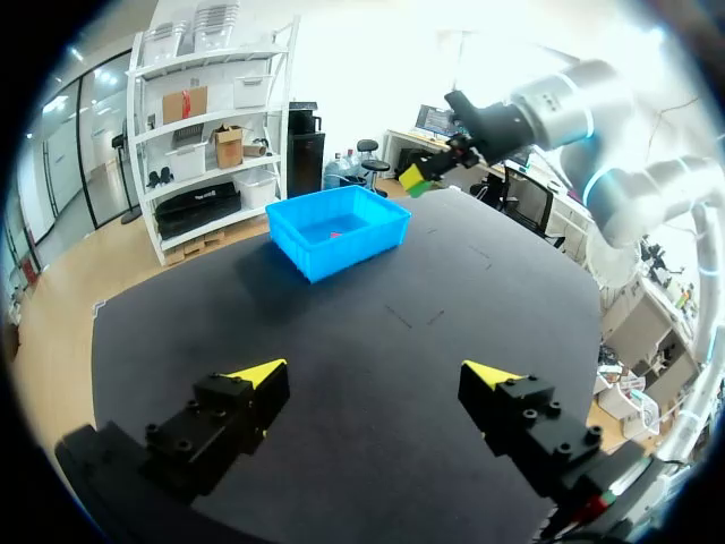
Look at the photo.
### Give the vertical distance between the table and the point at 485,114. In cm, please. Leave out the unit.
28.3

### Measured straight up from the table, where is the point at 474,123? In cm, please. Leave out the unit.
26.8

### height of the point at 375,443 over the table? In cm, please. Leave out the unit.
0.0

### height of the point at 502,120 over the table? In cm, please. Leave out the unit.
28.4

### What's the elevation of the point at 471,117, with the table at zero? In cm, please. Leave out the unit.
27.4

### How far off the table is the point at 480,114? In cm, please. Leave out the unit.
28.1

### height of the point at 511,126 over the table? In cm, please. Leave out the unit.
28.1

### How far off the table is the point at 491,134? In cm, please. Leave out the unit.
26.1

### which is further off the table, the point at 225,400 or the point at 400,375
point at 225,400

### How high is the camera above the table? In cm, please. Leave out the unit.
25.6

